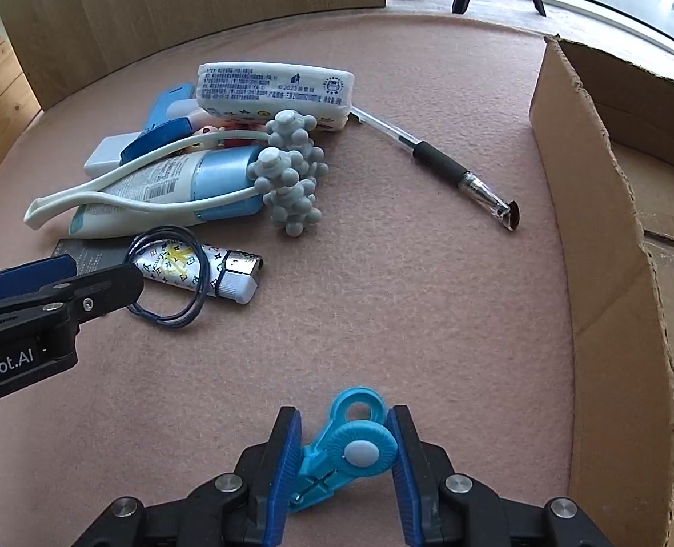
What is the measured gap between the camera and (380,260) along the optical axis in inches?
6.06

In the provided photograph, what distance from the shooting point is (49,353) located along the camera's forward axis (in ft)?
0.26

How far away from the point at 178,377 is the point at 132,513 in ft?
0.29

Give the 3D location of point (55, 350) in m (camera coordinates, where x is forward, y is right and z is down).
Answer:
(0.080, -0.087, 0.020)

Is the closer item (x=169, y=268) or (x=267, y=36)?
(x=169, y=268)

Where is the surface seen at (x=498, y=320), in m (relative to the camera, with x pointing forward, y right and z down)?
(0.133, 0.067, 0.018)

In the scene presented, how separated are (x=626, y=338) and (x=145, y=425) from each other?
0.19 metres

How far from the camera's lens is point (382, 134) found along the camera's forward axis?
19.5 centimetres

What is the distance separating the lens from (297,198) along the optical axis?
0.15 meters

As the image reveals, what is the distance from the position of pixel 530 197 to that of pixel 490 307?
7.1 centimetres

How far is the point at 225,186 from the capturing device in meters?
0.16

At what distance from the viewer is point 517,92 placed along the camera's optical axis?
0.21 meters

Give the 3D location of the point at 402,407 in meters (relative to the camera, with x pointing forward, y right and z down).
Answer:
(0.110, 0.022, 0.044)

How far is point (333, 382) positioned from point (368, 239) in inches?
2.61

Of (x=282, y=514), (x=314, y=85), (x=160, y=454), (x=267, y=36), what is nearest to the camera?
(x=282, y=514)

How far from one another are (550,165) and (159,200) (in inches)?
7.95

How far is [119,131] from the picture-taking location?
0.26m

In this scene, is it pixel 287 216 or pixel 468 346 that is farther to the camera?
pixel 287 216

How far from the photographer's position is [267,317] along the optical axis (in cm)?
14.9

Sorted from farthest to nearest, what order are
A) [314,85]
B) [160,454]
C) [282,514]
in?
1. [314,85]
2. [160,454]
3. [282,514]

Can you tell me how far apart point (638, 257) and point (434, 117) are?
0.16 meters

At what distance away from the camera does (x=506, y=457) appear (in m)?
0.11
